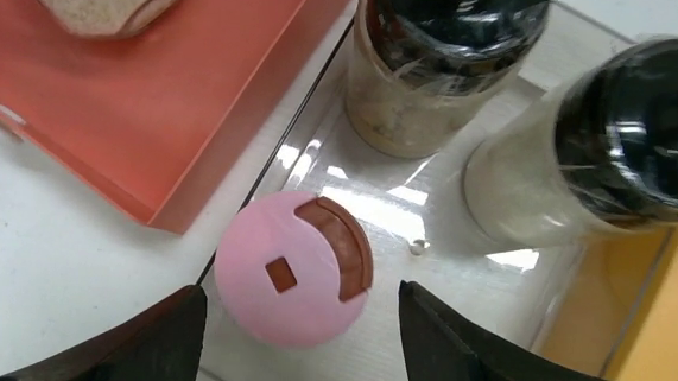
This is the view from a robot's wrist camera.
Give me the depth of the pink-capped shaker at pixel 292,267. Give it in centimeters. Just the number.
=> 13.5
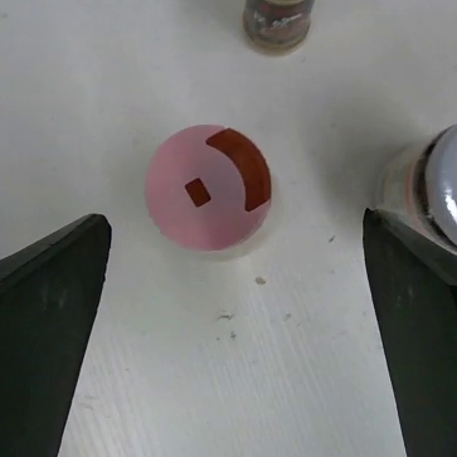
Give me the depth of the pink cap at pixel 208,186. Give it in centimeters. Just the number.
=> 17.7
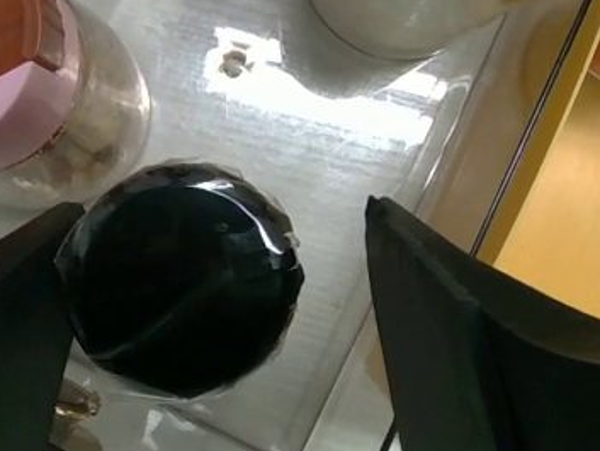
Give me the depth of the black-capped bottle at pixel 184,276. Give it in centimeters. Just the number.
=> 11.1
